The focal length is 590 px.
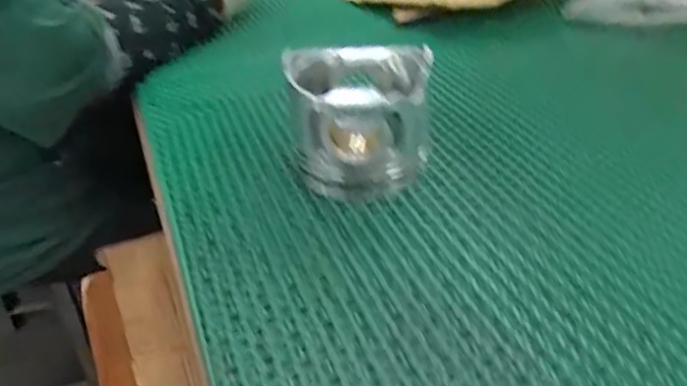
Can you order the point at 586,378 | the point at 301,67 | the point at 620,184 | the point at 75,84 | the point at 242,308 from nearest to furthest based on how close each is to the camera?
the point at 586,378 < the point at 242,308 < the point at 301,67 < the point at 75,84 < the point at 620,184

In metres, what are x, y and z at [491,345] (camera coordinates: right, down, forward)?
(0.087, 0.089, 0.348)

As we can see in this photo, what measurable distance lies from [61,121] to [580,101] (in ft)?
2.047

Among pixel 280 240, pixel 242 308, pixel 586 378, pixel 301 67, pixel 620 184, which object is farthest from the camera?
pixel 620 184

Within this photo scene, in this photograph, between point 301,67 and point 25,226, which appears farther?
point 25,226

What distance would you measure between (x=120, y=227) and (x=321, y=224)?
500 millimetres

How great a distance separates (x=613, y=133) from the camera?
2.414ft

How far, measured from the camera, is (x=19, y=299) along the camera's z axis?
0.903 meters

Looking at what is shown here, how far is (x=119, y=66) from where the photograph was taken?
2.222 ft

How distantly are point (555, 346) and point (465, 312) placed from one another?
5.5cm

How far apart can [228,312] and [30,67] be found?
40.2 cm

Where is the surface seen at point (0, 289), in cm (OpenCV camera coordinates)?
(-50.5, 14.3, 87.5)

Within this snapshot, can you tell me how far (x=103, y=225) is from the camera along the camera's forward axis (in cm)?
83.8

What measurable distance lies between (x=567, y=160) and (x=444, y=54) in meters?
0.205

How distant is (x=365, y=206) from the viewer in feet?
1.525

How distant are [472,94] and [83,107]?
0.469 metres

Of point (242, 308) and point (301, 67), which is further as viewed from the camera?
point (301, 67)

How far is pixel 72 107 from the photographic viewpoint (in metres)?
0.675

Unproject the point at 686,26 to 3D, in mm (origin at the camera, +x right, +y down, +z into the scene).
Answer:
(415, -202, 720)

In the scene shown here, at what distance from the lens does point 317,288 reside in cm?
39.8

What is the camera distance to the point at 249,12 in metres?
0.805

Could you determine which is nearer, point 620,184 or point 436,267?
point 436,267

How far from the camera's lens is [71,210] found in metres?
0.786
